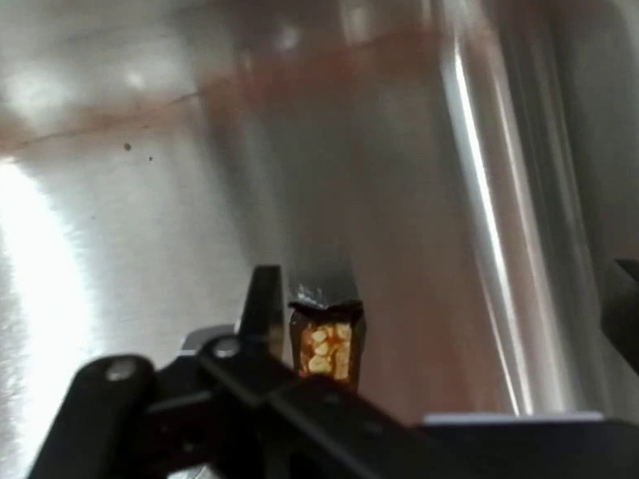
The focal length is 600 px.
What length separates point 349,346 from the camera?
9.87 inches

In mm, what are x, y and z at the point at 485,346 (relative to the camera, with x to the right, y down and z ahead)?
(75, 48, 270)

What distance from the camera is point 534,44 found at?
0.222m

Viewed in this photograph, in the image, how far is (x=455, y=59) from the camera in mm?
238

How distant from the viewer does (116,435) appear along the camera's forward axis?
0.092m

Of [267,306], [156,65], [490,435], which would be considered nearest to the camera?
[490,435]

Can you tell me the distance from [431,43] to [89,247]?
0.169m

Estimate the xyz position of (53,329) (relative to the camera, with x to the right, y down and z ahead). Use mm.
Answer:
(-119, 40, 271)

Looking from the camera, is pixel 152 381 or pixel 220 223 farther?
pixel 220 223

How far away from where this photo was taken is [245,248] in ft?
0.872

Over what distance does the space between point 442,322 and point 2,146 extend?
0.668ft

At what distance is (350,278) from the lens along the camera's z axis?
0.267m

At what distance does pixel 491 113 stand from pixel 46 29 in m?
0.178

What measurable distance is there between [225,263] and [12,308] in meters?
0.096

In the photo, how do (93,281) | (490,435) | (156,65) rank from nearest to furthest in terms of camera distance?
(490,435) → (156,65) → (93,281)

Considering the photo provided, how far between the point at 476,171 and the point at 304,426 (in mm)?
185

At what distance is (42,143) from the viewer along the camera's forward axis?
0.253 meters

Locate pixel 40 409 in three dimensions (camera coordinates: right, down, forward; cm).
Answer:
(-12.8, 7.8, 28.0)

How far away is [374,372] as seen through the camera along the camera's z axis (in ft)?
0.904

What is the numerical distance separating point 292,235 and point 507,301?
99 millimetres

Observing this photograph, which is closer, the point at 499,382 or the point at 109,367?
the point at 109,367

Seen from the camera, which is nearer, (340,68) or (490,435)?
(490,435)

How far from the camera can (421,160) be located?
252mm
